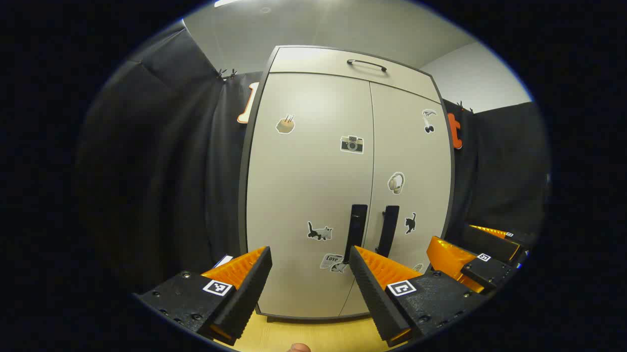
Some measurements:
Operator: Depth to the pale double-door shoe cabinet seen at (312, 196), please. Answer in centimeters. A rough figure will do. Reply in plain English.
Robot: Looking through the camera, the pale double-door shoe cabinet seen at (312, 196) is about 31 cm away.
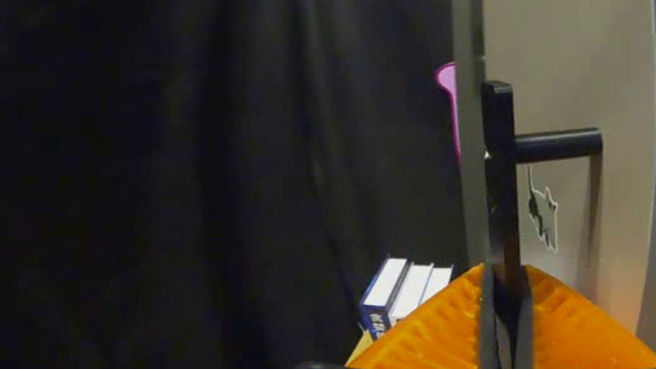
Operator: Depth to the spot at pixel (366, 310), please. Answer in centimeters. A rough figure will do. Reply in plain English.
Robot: Looking through the camera, the spot at pixel (366, 310) is about 57 cm away.
